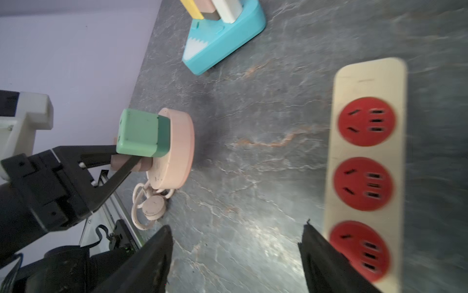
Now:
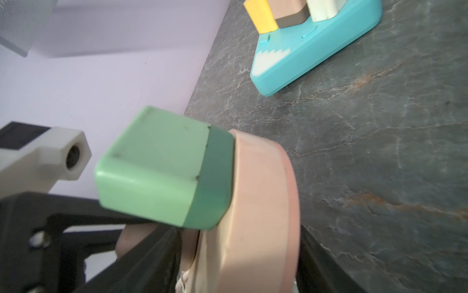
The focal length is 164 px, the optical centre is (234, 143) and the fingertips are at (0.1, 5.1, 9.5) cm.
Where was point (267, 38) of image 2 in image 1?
[196, 25]
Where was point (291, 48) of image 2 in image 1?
[208, 41]
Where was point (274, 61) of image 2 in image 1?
[198, 50]
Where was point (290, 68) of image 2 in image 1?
[210, 55]
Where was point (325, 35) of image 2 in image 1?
[229, 35]
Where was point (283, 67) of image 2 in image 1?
[205, 55]
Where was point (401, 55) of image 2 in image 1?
[269, 56]
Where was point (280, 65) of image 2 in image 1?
[202, 53]
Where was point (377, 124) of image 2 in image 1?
[253, 100]
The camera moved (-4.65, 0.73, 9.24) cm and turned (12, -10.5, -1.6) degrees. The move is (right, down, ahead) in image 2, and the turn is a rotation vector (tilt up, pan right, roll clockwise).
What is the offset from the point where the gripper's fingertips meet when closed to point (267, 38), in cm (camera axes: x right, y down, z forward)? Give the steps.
In image 1: (196, 25)
Lens distortion: small
Without the rotation = (196, 25) rotated by (-12, 10.5, 1.6) degrees = (232, 72)
Disparity in x = 232 - 267 = -35 px
Pixels from centre = 232 - 234 = -2 px
Depth = (focal length * move right - pixels from centre * move ahead) / disparity = (164 * (-4.65) - (-2) * 9.24) / (-35) = (-762.6 - (-18.48)) / (-35) = -744.12 / (-35) = 21.3 cm
Right of the camera: about 4.3 cm
Down from the camera: about -12.7 cm
From the fingertips = (right, down, depth) - fingertips = (4.3, -12.7, 21.3) - (0.1, 5.1, 9.5) = (4.2, -17.8, 11.8) cm
Would closing now pinch that exact spot? no
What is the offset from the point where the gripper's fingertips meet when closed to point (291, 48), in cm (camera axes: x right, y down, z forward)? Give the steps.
In image 1: (208, 41)
Lens distortion: small
Without the rotation = (208, 41) rotated by (-12, 10.5, 1.6) degrees = (242, 84)
Disparity in x = 242 - 291 = -49 px
Pixels from centre = 242 - 234 = 8 px
Depth = (focal length * move right - pixels from centre * move ahead) / disparity = (164 * (-4.65) - 8 * 9.24) / (-49) = (-762.6 - 73.92) / (-49) = -836.52 / (-49) = 17.1 cm
Right of the camera: about 5.9 cm
Down from the camera: about -9.2 cm
From the fingertips = (right, down, depth) - fingertips = (5.9, -9.2, 17.1) - (0.1, 5.1, 9.5) = (5.8, -14.3, 7.6) cm
Would closing now pinch that exact spot? no
